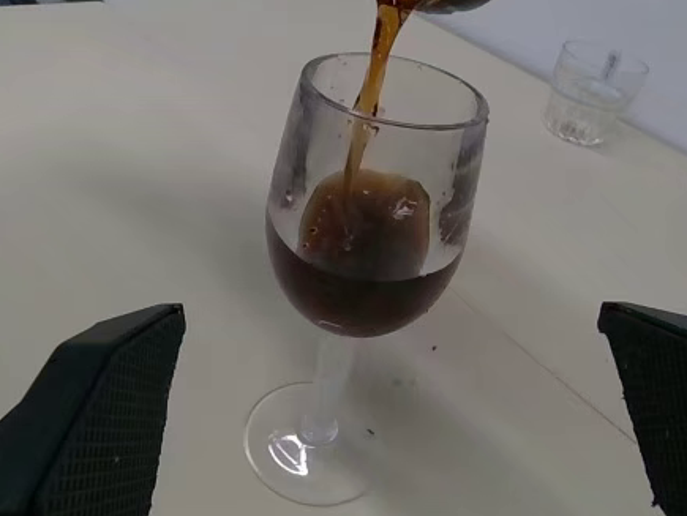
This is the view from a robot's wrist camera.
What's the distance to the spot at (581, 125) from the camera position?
611 mm

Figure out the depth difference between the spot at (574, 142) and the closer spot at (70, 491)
560 mm

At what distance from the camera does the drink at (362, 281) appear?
200 mm

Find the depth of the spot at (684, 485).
82 mm

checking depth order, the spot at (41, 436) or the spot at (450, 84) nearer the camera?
the spot at (41, 436)

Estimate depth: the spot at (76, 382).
70 mm

